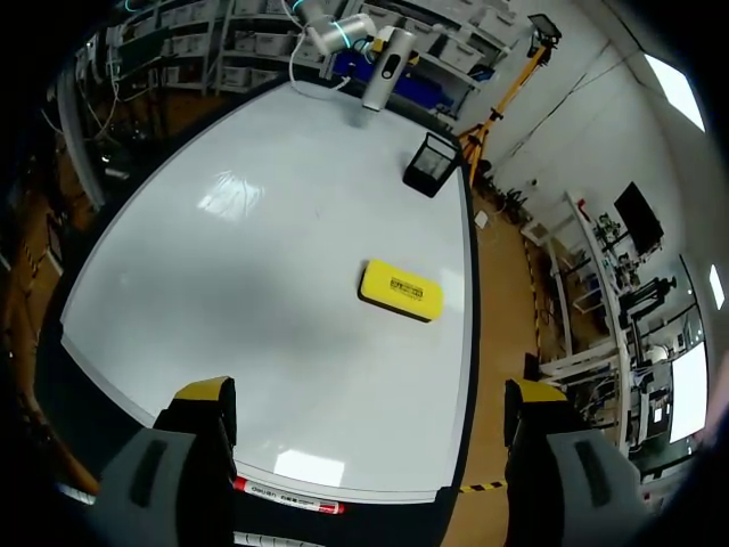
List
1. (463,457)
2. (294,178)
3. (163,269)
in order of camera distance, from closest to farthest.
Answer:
(163,269) → (463,457) → (294,178)

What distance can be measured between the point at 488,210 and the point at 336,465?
2462 millimetres

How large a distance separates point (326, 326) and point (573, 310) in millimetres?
3044

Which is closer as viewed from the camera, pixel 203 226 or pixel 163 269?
pixel 163 269

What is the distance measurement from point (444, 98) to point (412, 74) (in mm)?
342

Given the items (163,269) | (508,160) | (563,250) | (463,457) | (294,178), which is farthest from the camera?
(563,250)

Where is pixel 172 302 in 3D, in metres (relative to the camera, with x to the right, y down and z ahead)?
(-0.226, 0.027, 0.205)

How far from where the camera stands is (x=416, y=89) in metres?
1.41

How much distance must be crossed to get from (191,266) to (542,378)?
6.789ft

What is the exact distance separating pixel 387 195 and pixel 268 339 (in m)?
0.31

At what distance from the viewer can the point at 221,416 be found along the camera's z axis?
0.06 meters

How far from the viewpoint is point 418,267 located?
1.168 feet

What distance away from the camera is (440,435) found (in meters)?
0.25

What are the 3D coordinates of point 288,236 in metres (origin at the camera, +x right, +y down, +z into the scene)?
(-0.107, -0.056, 0.300)

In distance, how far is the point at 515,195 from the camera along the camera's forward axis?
2.42m

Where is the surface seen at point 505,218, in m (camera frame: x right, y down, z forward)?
(1.444, -0.648, 2.223)

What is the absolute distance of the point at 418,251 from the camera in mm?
372

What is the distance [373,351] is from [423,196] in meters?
0.32

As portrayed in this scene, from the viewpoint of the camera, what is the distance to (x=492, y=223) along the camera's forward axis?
2.05 m

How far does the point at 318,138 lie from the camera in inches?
16.73

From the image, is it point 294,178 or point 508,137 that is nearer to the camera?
point 294,178

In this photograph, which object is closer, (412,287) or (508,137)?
(412,287)

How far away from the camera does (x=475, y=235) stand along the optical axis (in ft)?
1.50
